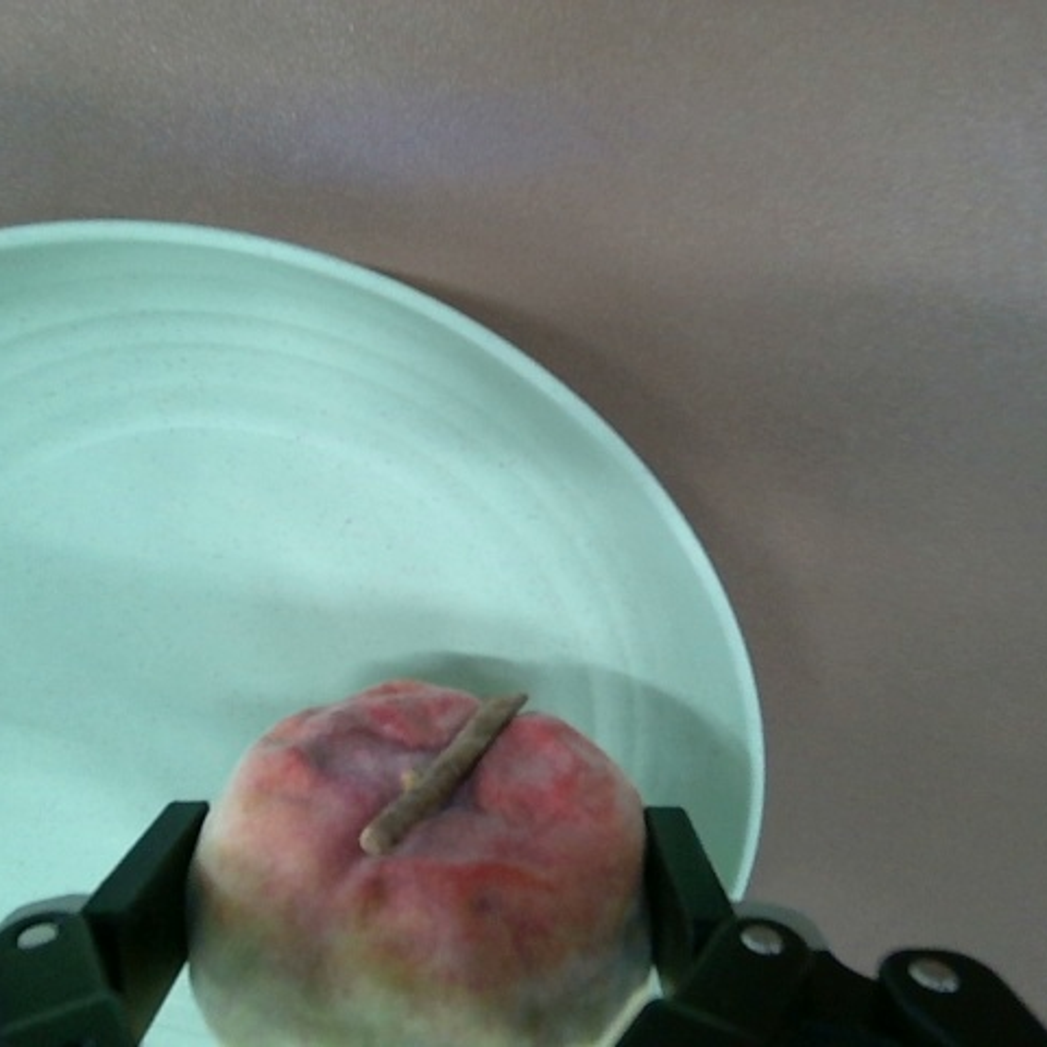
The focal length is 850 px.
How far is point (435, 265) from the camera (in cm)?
15.7
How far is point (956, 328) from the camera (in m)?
0.156
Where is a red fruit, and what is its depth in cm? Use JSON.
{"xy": [496, 928], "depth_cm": 11.2}
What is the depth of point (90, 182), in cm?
15.4
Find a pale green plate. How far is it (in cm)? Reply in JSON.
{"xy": [142, 489], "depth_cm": 16.9}
